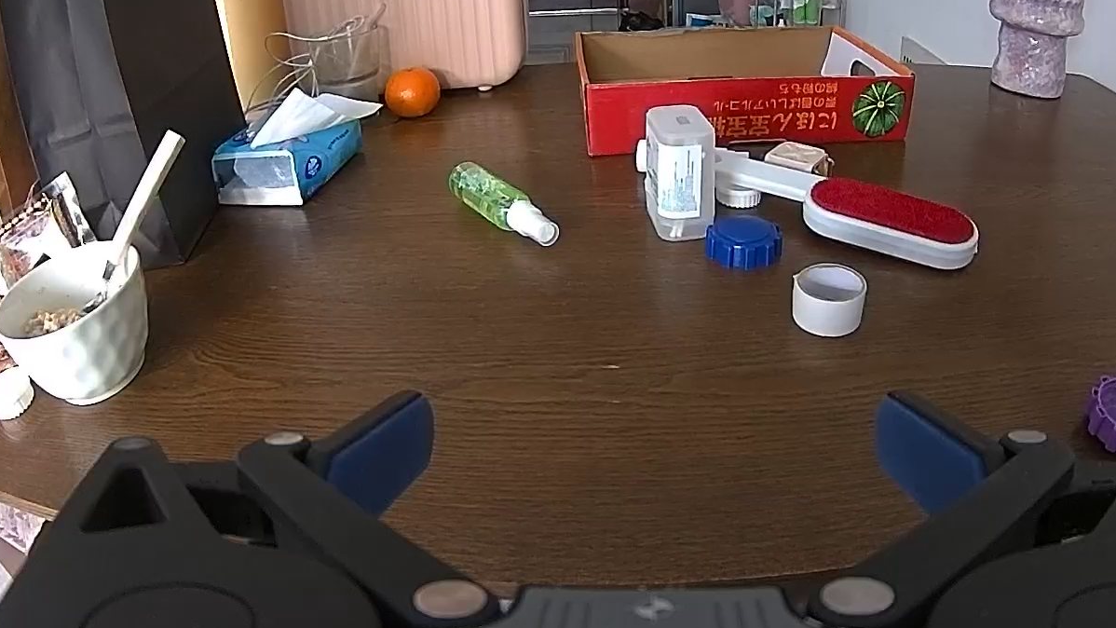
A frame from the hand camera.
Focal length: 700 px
**Question:** Tapping the tissue pack on its right side as the camera sees it: will that move the tissue pack away from the white tape roll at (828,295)?
**Answer:** Yes.

**Question:** If the photo is revealed on screen with a downward wipe, which of the white tape roll or the tissue pack shows up first?
**Answer:** The tissue pack.

**Question:** Suppose the image were accidentally flipped horizontally. Would the white bottle at (678,131) then show up to the left or right of the tissue pack?
**Answer:** Left.

**Question:** Suppose a camera move to centre the white tape roll is too small. Which side of centre will the white tape roll still be on, right or left?
**Answer:** Right.

**Question:** Going from the bottom of the image toward the top, which do you get to later: the white bottle at (678,131) or the white tape roll?
**Answer:** The white bottle.

